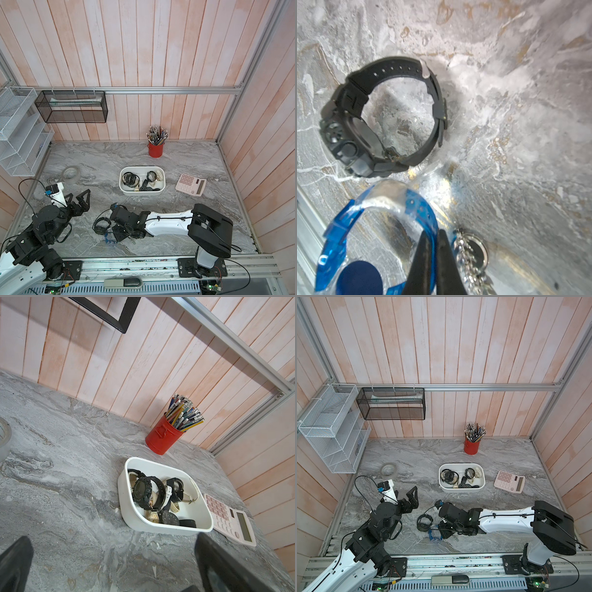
Q: What's the z-distance of the spot at pixel x=238, y=520 from the camera?
A: 59 centimeters
Q: In this image, which is closer: the spot at pixel x=50, y=360 or the storage box at x=137, y=516?
A: The storage box at x=137, y=516
Q: Ranking the spot at pixel x=143, y=563 and the spot at pixel x=205, y=529 by distance from the camera, which comes out farther?
A: The spot at pixel x=205, y=529
Q: Quick one: depth of the spot at pixel x=182, y=494?
A: 48 centimeters
Q: Does the gap between the lens and the spot at pixel x=0, y=377 exceed 70 centimeters? True or false?
A: False
Q: Tell me the distance from the viewpoint to the spot at pixel x=172, y=324.
A: 53 centimeters
Q: How far does the spot at pixel x=0, y=377 sit from the storage box at x=137, y=516?
A: 51 centimeters
